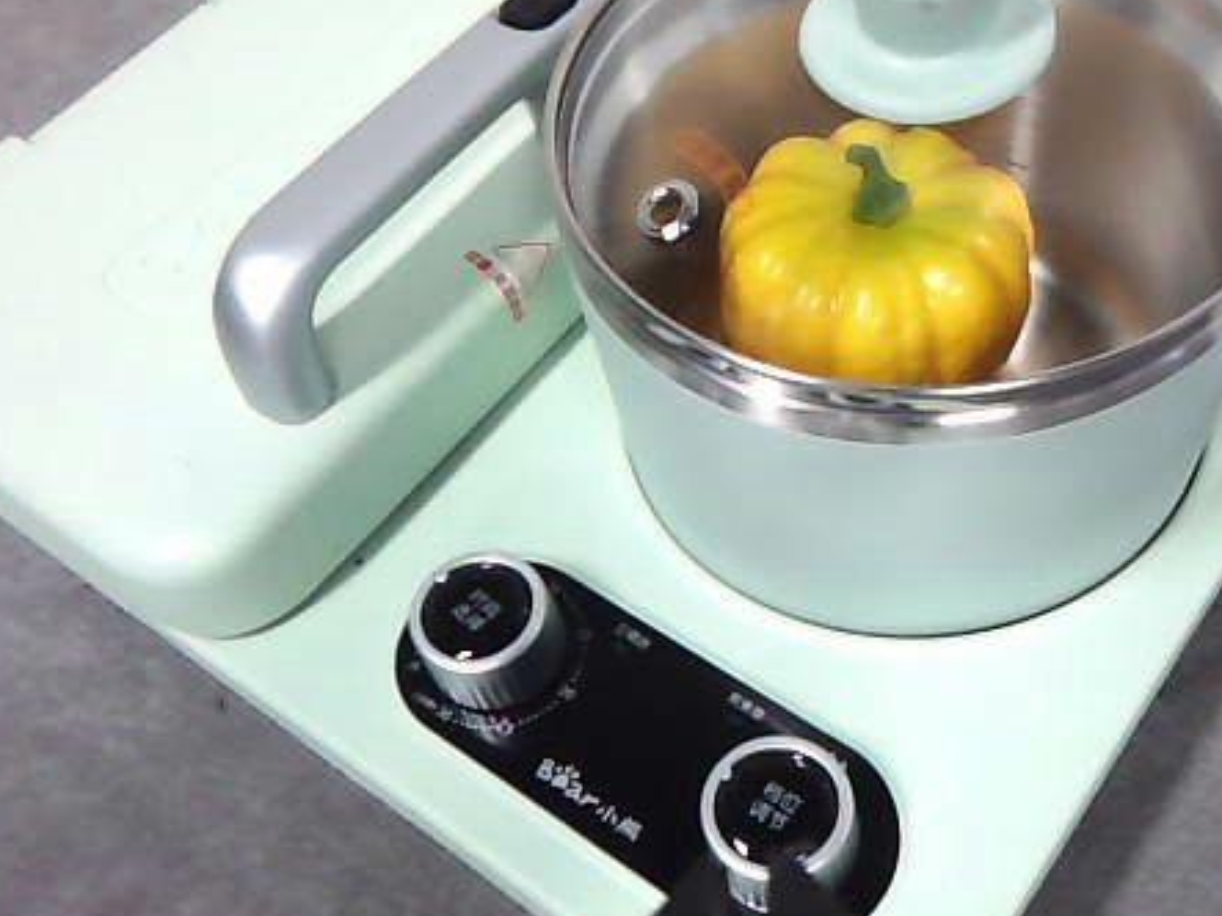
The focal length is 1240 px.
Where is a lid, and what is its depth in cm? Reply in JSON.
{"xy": [928, 26], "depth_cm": 23.4}
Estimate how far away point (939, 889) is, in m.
0.27
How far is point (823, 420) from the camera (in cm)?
23.2
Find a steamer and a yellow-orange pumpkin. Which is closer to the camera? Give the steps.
Steamer: pixel (942, 506), depth: about 25.0 cm
Yellow-orange pumpkin: pixel (878, 255), depth: about 29.1 cm
Compare the depths: 25.0 < 29.1
Closer: steamer
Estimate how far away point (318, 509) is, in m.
0.30
